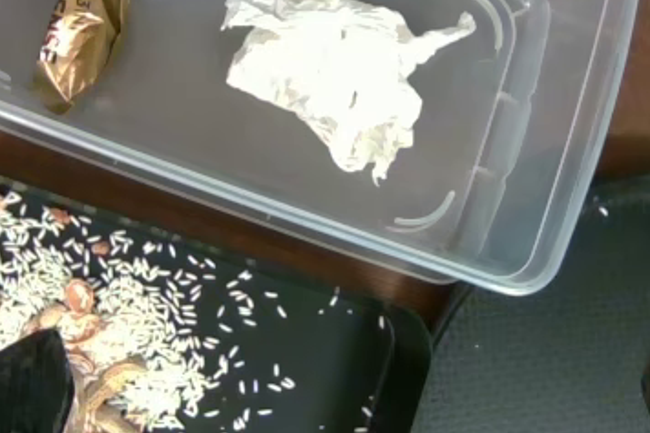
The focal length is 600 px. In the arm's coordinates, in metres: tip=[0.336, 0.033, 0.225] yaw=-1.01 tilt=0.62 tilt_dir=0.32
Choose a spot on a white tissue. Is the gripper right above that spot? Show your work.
White tissue: pixel (327, 59)
Spot straight below the gripper: (286, 271)
Gap right in the picture: about 0.015 m
Gap up in the picture: about 0.106 m
Picture right, in the arm's axes = (cos(yaw), sin(yaw)) = (cos(-1.01), sin(-1.01)) = (0.532, -0.847)
Picture up, in the arm's axes = (-sin(yaw), cos(yaw)) = (0.847, 0.532)
Move = gap right * picture right + gap up * picture up = 0.015 * (0.532, -0.847) + 0.106 * (0.847, 0.532) = (0.098, 0.044) m
Goal = tip + move = (0.336, 0.033) + (0.098, 0.044) = (0.434, 0.077) m
Distance to move = sqrt(0.098^2 + 0.044^2) = 0.107 m
Lined up (within 0.02 m)? 0.107 >= 0.02, so no
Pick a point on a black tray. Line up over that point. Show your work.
Black tray: pixel (351, 346)
Spot straight below the gripper: (286, 271)
Gap right in the picture: about 0.036 m
Gap up in the picture: about -0.040 m
Picture right, in the arm's axes = (cos(yaw), sin(yaw)) = (cos(-1.01), sin(-1.01)) = (0.532, -0.847)
Picture up, in the arm's axes = (-sin(yaw), cos(yaw)) = (0.847, 0.532)
Move = gap right * picture right + gap up * picture up = 0.036 * (0.532, -0.847) + (-0.040) * (0.847, 0.532) = (-0.015, -0.052) m
Goal = tip + move = (0.336, 0.033) + (-0.015, -0.052) = (0.321, -0.019) m
Distance to move = sqrt((-0.015)^2 + (-0.052)^2) = 0.054 m
Lined up to begin with (within 0.02 m)? 0.054 >= 0.02, so no
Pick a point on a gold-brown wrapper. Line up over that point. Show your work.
Gold-brown wrapper: pixel (83, 35)
Spot straight below the gripper: (286, 271)
Gap right in the picture: about -0.105 m
Gap up in the picture: about 0.115 m
Picture right, in the arm's axes = (cos(yaw), sin(yaw)) = (cos(-1.01), sin(-1.01)) = (0.532, -0.847)
Picture up, in the arm's axes = (-sin(yaw), cos(yaw)) = (0.847, 0.532)
Move = gap right * picture right + gap up * picture up = -0.105 * (0.532, -0.847) + 0.115 * (0.847, 0.532) = (0.042, 0.150) m
Goal = tip + move = (0.336, 0.033) + (0.042, 0.150) = (0.378, 0.183) m
Distance to move = sqrt(0.042^2 + 0.150^2) = 0.156 m
Lined up to begin with (within 0.02 m)? 0.156 >= 0.02, so no
